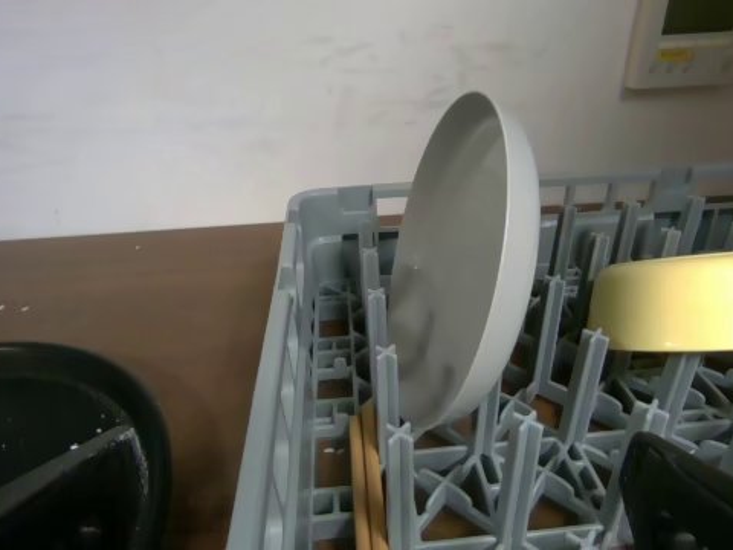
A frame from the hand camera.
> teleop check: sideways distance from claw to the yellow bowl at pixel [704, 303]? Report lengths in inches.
6.5 inches right.
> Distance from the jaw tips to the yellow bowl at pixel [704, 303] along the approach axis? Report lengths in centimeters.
15.1 centimeters.
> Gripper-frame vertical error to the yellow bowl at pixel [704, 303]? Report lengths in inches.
1.8 inches down.
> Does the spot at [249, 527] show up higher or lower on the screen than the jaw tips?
Lower.
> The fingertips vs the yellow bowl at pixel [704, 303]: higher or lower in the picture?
Lower.
